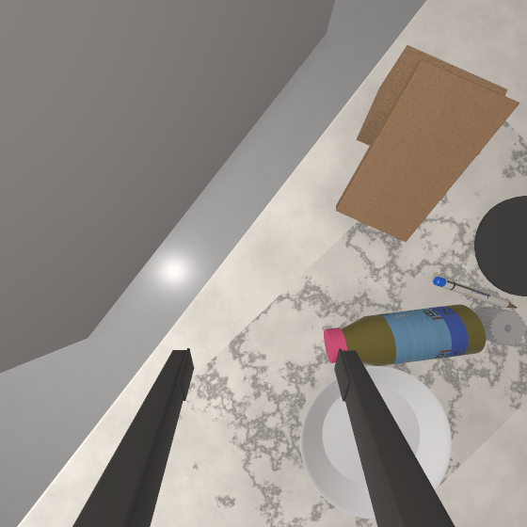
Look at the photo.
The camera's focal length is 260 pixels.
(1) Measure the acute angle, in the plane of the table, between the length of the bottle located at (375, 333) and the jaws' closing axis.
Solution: 7°
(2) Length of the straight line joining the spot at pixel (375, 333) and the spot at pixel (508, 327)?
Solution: 13.4 cm
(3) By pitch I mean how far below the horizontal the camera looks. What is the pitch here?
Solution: 89°
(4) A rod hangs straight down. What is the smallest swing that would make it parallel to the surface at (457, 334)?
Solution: 82°
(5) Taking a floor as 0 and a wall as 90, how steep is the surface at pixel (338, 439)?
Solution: 0°
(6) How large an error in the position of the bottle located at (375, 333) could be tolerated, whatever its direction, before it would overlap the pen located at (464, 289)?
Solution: 1.6 cm
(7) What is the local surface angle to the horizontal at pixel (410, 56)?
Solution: 0°
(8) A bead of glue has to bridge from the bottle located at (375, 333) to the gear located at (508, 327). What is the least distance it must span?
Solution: 2.1 cm
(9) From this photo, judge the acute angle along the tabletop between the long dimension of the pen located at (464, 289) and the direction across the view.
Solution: 19°
